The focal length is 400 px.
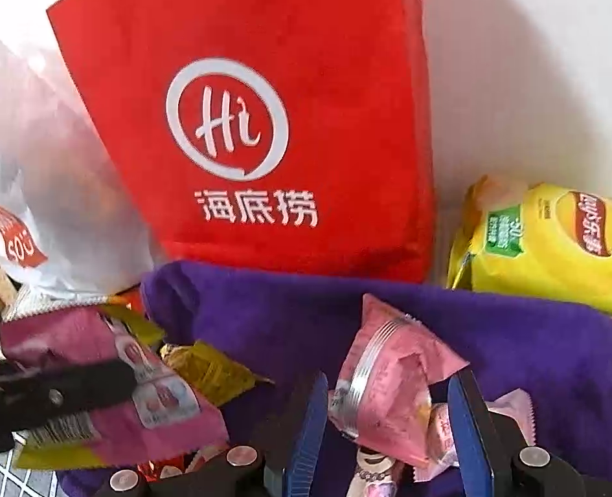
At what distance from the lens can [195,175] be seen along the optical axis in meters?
0.269

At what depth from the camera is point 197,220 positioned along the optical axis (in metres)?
0.303

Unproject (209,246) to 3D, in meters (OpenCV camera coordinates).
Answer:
(-0.079, -0.002, 0.321)

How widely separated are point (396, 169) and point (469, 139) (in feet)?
0.460

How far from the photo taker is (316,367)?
267mm

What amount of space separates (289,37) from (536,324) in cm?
22.4

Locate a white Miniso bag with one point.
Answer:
[4,161]

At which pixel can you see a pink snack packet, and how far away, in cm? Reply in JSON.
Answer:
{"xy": [393, 388], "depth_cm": 19.7}

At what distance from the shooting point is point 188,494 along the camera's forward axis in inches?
2.84

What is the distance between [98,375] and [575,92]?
0.361 meters

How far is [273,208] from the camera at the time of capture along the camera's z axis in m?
0.266

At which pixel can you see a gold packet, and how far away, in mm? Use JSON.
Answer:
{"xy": [210, 370], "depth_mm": 231}

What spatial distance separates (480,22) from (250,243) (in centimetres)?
24.1

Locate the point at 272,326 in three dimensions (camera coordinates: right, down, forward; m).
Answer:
(-0.026, 0.058, 0.299)

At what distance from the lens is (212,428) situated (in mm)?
164

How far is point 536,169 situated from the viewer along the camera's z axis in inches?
11.93

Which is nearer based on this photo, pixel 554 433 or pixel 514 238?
pixel 554 433

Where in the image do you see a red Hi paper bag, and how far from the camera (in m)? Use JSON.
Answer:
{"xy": [264, 110], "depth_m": 0.214}

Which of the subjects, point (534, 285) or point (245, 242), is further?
point (245, 242)

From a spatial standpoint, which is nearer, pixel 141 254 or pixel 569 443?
pixel 569 443

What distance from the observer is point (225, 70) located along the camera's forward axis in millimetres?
201

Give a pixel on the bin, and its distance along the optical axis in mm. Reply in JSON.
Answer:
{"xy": [543, 355], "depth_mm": 216}
